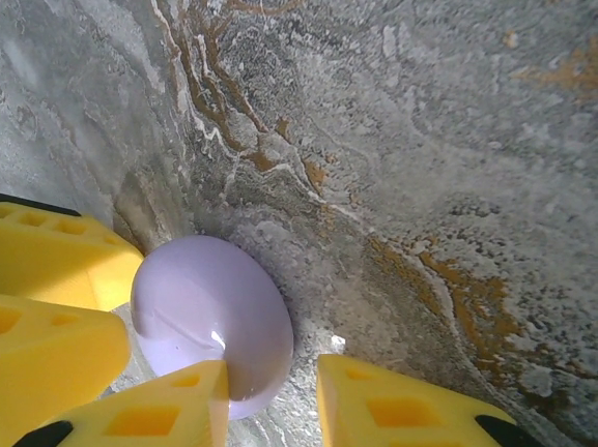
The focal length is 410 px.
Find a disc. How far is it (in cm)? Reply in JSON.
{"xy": [209, 320], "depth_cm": 9.5}
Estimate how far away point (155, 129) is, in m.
0.122
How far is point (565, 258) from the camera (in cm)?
6.1
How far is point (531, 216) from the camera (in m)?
0.063
